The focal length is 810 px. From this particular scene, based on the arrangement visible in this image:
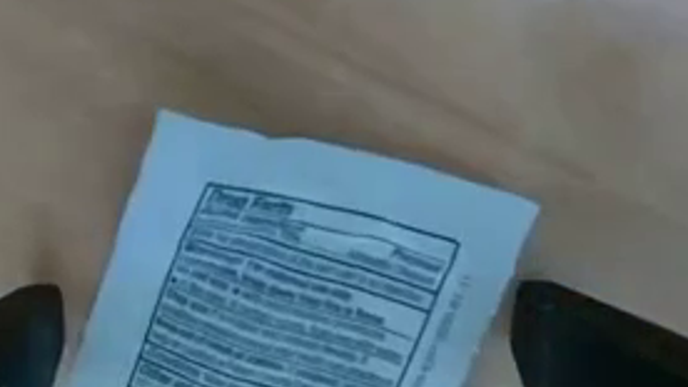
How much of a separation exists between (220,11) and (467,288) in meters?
0.04

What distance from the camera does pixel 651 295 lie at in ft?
0.33

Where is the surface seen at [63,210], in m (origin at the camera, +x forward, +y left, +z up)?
(0.085, 0.031, -0.002)

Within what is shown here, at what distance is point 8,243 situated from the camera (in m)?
0.09

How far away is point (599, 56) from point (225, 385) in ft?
0.18

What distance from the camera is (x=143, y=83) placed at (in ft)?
0.26

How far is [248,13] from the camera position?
0.08 meters

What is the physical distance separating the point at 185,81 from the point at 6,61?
0.060ft

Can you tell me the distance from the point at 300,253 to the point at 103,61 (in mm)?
31

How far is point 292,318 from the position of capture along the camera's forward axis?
0.313ft

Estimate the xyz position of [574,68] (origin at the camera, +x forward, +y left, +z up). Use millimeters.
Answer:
(88, -23, 13)

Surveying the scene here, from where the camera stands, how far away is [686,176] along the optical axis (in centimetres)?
9.5

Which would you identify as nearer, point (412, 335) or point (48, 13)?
point (48, 13)

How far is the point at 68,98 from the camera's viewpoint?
3.13 inches

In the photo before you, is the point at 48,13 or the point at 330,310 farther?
the point at 330,310

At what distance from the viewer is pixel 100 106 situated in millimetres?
81

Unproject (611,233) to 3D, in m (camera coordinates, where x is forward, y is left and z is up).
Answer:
(0.097, -0.029, -0.004)

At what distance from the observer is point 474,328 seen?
0.328 feet

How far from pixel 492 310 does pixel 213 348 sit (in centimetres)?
3.3
